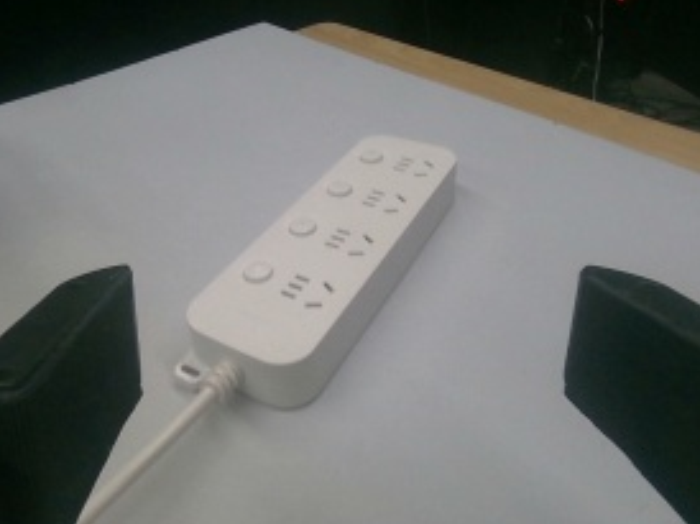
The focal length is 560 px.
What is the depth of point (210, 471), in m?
0.232
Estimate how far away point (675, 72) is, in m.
1.751
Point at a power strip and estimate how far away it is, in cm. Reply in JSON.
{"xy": [282, 313], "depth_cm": 25.5}
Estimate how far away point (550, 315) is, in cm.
28.8
